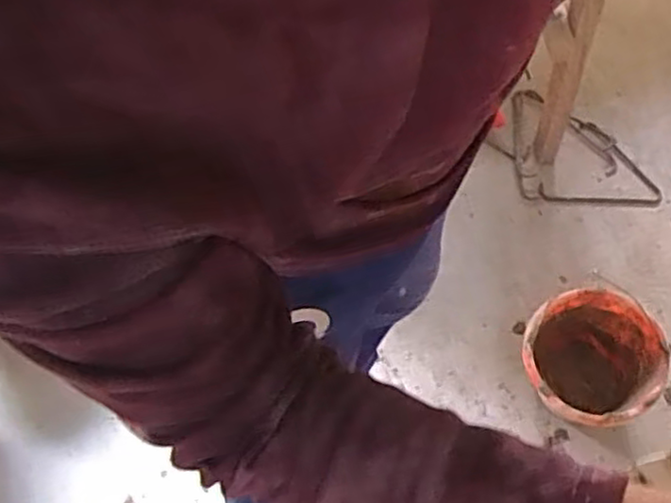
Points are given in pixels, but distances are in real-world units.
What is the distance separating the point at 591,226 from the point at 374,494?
1.211 meters

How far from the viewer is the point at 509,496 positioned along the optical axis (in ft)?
0.923

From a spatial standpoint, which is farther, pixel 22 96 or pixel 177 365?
pixel 177 365

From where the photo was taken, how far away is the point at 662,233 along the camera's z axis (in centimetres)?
140.3

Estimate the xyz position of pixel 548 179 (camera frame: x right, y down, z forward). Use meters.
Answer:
(0.453, -0.150, 1.468)

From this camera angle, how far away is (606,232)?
4.584 feet

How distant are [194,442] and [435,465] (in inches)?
4.19

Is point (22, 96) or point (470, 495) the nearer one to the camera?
point (22, 96)

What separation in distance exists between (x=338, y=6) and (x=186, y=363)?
14.7 centimetres

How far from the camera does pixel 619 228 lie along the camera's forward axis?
140.6cm

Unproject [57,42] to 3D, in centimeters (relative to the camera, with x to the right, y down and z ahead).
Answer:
(-7.6, -5.6, 21.9)

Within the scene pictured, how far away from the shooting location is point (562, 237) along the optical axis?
55.44 inches

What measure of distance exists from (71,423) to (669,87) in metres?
1.452

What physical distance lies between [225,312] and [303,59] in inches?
4.08

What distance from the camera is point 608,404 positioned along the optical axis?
1213 mm

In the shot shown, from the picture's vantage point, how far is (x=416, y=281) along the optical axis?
0.900m

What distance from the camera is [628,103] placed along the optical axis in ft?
5.140

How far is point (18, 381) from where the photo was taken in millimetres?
1382

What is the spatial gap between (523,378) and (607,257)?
0.312 metres

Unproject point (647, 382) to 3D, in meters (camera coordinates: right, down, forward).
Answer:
(0.529, 0.220, 1.110)
